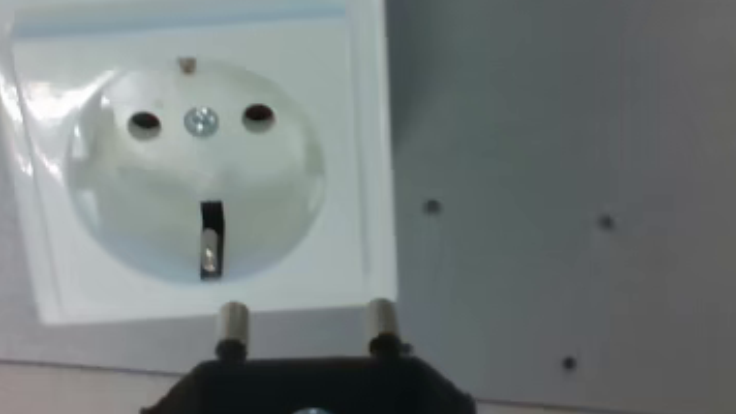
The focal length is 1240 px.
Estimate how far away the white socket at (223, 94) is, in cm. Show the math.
Actual span: about 5.9 cm
Endpoints: (1, 108), (385, 84)
Apparent span = sqrt((385 - 1)^2 + (108 - 84)^2) = 385 px
Distance from the camera = focal length * actual span / apparent span = 1240 * 5.9 / 385 = 19.0 cm
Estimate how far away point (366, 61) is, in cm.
18.8
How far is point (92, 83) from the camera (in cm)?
18.7
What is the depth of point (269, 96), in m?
0.204
